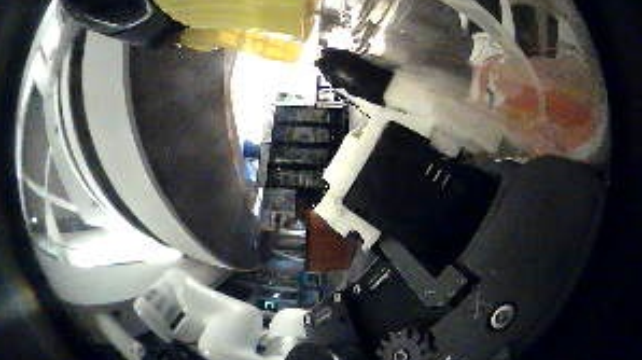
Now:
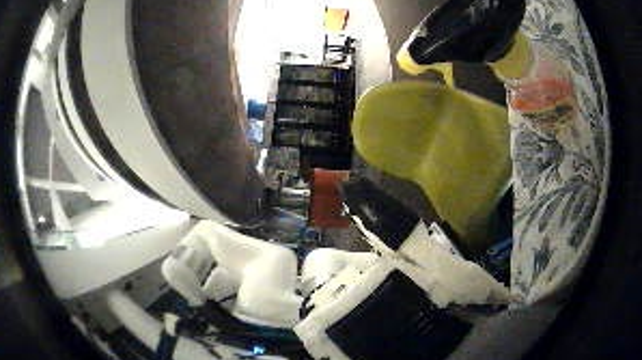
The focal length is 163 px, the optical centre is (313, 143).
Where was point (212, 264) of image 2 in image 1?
[180, 312]
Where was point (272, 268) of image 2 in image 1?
[233, 324]
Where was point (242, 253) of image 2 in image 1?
[205, 307]
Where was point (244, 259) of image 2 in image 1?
[207, 313]
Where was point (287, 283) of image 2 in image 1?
[249, 341]
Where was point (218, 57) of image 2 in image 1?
[214, 98]
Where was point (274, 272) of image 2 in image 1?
[235, 329]
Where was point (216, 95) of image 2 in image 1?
[211, 136]
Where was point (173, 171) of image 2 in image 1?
[164, 209]
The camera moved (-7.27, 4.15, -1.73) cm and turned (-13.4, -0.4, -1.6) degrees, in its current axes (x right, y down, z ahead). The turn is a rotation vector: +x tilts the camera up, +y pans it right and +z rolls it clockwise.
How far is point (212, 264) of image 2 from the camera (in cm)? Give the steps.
Same point in image 1: (180, 312)
Lens distortion: too large to triangulate
Depth by eye: about 25.0 cm
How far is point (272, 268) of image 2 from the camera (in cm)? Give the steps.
Same point in image 1: (233, 324)
Lens distortion: too large to triangulate
Depth by eye: about 24.1 cm
